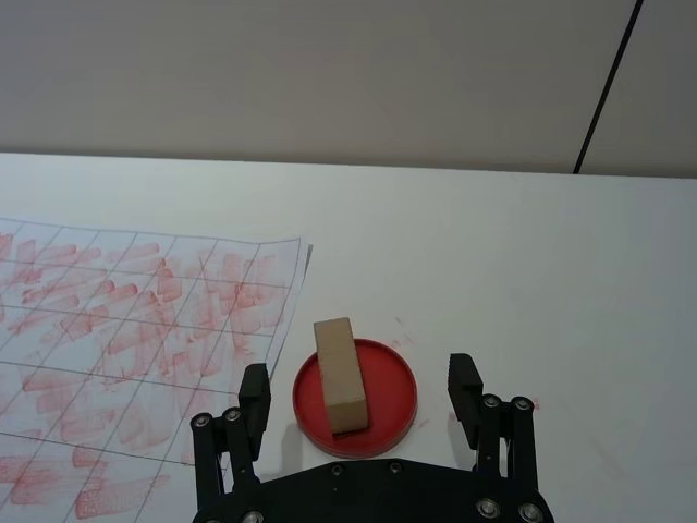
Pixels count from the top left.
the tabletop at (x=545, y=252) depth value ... 0.29 m
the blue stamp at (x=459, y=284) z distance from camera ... can't see any blue stamp
